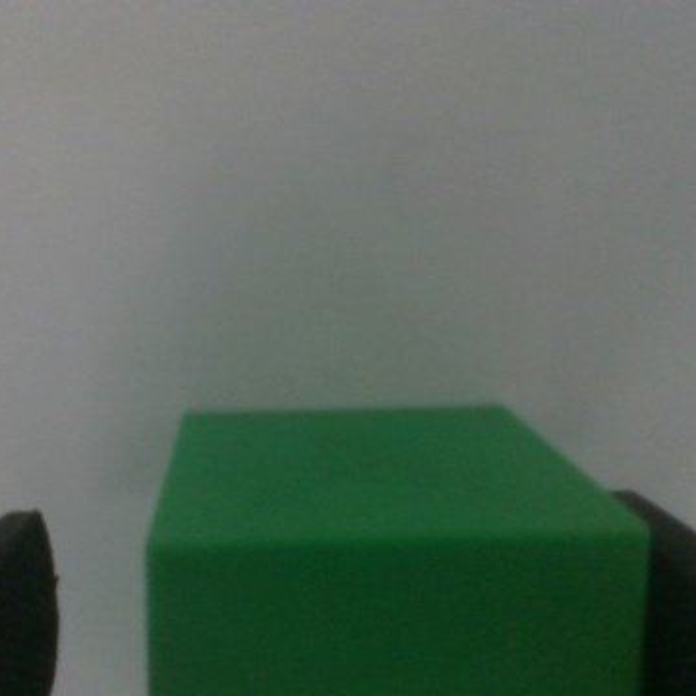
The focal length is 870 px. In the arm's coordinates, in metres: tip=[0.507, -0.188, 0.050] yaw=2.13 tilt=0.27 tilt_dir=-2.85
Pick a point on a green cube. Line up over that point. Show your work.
Green cube: pixel (391, 553)
Going straight down, the gripper lands at: (336, 562)
Gap right in the image ~ 0.005 m
Gap up in the image ~ 0.008 m
Image right, in the arm's axes = (cos(yaw), sin(yaw)) = (cos(2.13), sin(2.13)) = (-0.531, 0.848)
Image up, in the arm's axes = (-sin(yaw), cos(yaw)) = (-0.848, -0.531)
Move = gap right * image right + gap up * image up = 0.005 * (-0.531, 0.848) + 0.008 * (-0.848, -0.531) = (-0.009, 0.000) m
Goal = tip + move = (0.507, -0.188) + (-0.009, 0.000) = (0.498, -0.188) m
Length of the move = sqrt((-0.009)**2 + 0.000**2) = 0.009 m
Lined up before moving (within 0.02 m)? 0.009 < 0.02, so yes
